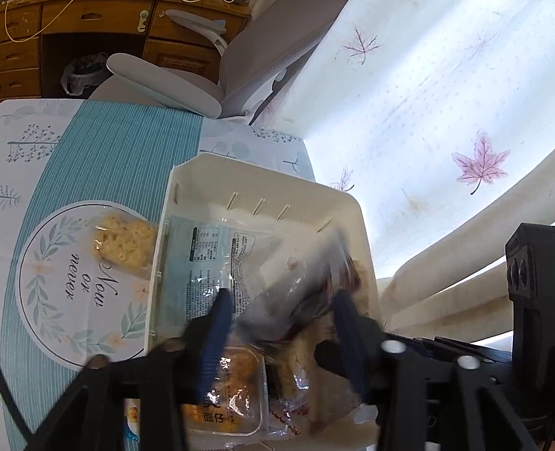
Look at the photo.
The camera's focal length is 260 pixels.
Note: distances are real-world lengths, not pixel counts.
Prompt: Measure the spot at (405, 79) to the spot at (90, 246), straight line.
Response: approx. 478 mm

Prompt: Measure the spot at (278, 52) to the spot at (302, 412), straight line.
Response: approx. 583 mm

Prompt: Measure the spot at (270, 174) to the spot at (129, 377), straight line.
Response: approx. 276 mm

